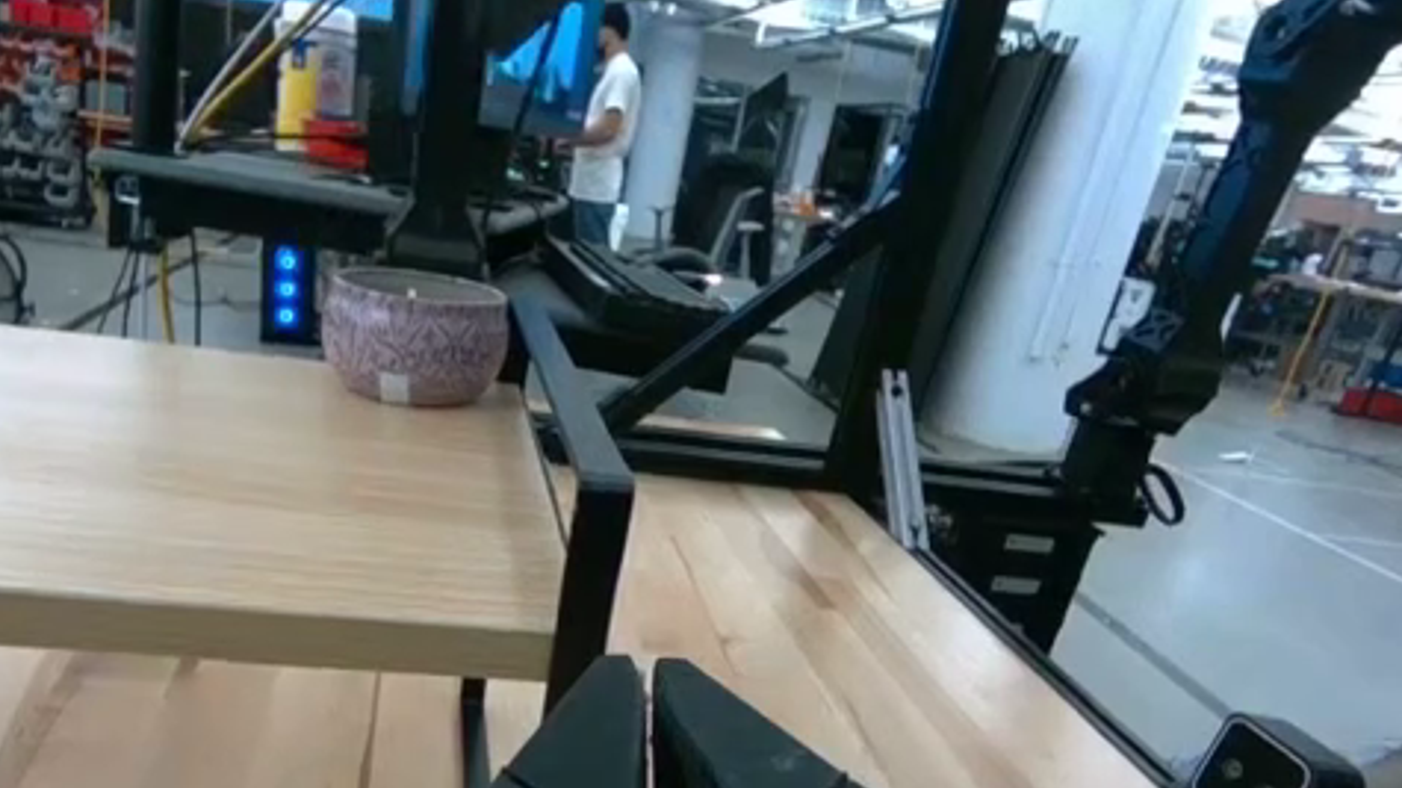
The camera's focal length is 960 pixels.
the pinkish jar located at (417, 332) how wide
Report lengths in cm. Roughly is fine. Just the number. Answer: 6
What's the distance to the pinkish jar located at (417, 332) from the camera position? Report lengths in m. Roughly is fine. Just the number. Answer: 0.30
